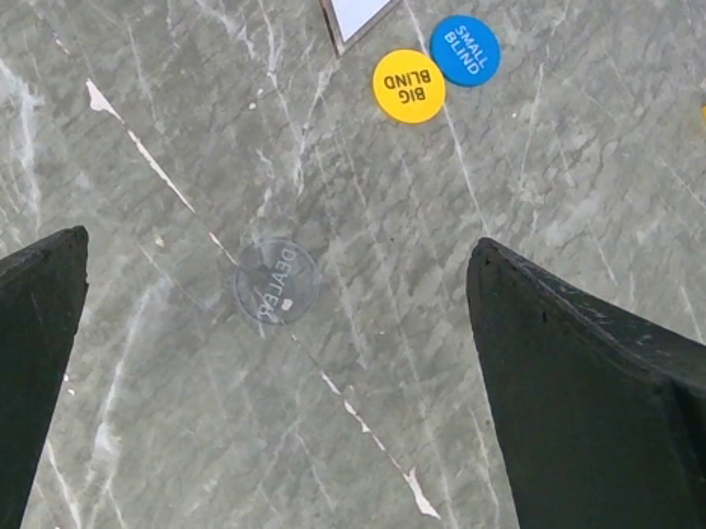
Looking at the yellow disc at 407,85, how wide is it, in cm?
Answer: Somewhere near 5.1 centimetres.
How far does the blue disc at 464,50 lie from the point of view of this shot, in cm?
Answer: Close to 44.0 centimetres.
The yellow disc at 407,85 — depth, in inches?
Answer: Depth: 16.7 inches.
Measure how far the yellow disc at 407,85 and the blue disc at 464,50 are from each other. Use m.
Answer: Around 0.051 metres.
